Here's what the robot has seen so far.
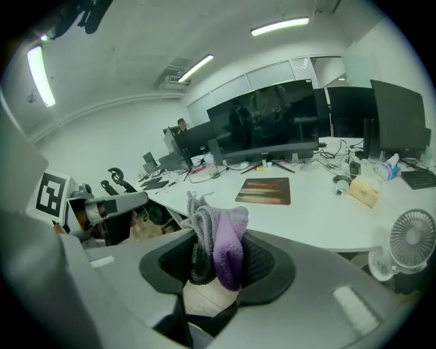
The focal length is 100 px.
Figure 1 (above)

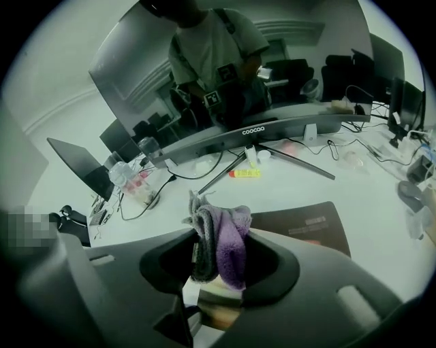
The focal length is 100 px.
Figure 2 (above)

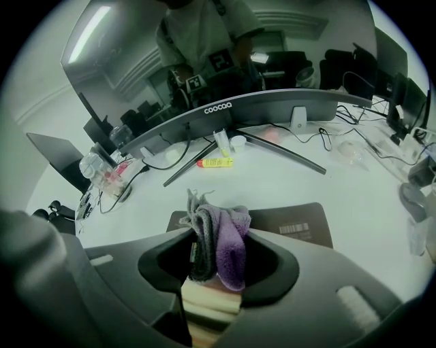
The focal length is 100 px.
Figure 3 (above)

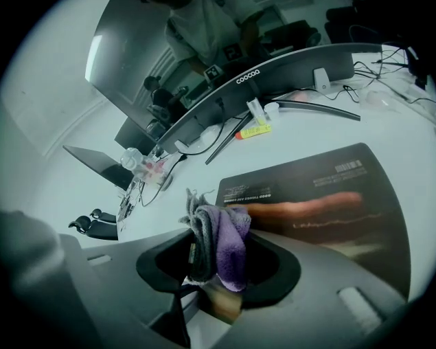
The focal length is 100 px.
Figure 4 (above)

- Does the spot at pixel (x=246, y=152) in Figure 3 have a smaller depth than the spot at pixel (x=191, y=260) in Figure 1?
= No
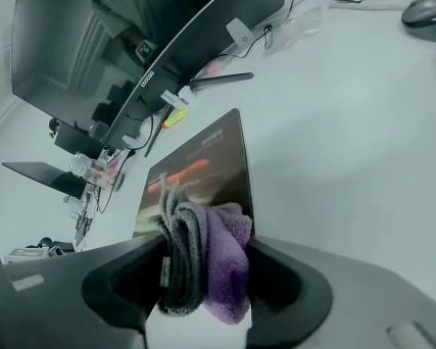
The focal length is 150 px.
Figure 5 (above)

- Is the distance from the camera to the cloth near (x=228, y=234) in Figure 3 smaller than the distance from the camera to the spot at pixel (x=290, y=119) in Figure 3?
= Yes
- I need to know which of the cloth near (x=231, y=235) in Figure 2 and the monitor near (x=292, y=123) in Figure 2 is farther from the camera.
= monitor
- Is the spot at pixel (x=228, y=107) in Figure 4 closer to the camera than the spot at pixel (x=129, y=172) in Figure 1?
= Yes
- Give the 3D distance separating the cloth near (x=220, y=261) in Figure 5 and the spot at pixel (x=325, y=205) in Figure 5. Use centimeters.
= 7.3
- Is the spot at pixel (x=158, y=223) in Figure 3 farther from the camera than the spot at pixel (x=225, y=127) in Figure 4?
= No
